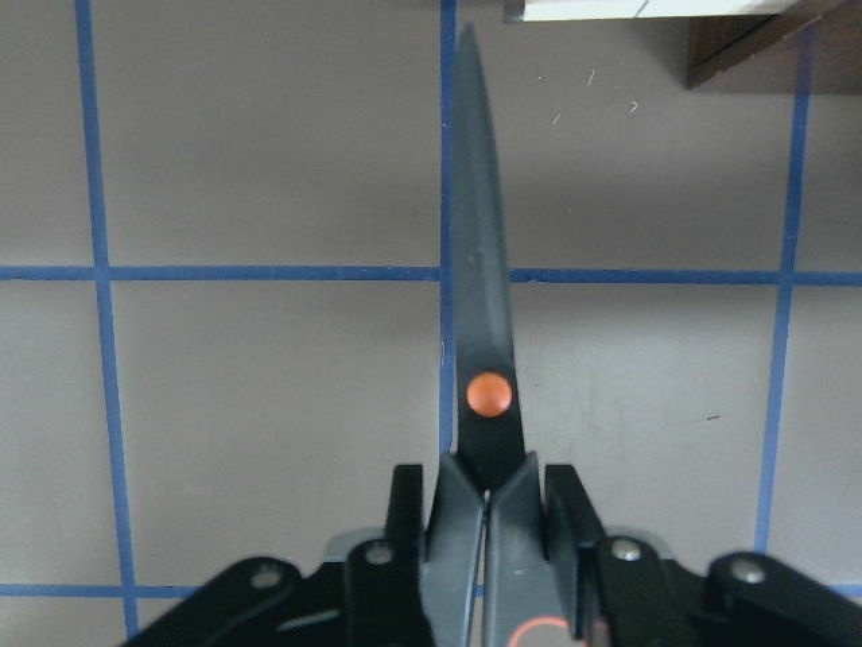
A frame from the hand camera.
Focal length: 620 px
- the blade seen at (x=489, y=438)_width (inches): 0.5
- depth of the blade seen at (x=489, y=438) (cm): 13.8
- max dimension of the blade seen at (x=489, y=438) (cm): 10.2
